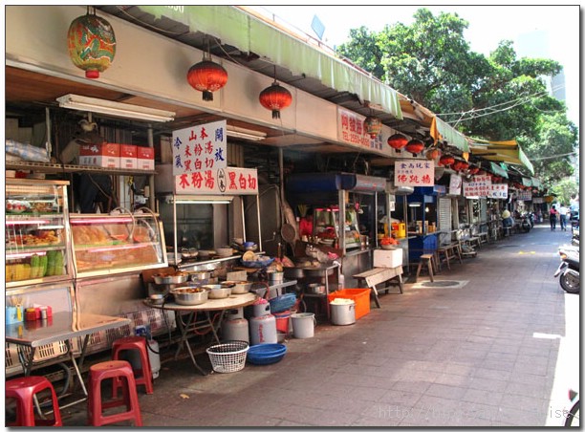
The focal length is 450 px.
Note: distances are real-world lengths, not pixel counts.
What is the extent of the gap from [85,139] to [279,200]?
4051mm

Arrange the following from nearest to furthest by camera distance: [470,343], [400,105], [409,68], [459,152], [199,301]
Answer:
[199,301] → [470,343] → [400,105] → [459,152] → [409,68]

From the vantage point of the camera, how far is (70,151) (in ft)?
18.8

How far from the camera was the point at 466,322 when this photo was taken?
24.1ft

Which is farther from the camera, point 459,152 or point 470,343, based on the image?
point 459,152

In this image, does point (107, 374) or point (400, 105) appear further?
point (400, 105)

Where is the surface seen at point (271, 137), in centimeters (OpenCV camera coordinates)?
(-33, -127, 731)

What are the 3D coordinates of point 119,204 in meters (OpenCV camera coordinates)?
(-2.40, -0.17, 6.27)

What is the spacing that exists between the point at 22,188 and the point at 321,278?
515cm

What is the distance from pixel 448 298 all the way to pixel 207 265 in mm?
5246

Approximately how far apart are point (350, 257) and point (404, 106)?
3370 mm

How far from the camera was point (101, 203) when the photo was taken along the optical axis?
616 centimetres

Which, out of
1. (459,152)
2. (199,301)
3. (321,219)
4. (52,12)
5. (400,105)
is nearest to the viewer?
(52,12)

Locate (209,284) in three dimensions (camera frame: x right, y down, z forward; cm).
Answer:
(-113, 94, 622)

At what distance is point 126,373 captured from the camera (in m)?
3.88

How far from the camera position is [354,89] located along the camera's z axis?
5.86 metres

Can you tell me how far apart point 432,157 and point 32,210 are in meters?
8.63

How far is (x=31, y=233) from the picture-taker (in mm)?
4828

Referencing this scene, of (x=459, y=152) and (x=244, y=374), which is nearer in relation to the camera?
(x=244, y=374)

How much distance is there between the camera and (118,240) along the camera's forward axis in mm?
5711

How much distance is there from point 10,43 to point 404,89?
64.2ft

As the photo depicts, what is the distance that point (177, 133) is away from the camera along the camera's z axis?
564 cm

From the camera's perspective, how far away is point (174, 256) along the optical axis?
21.4 ft
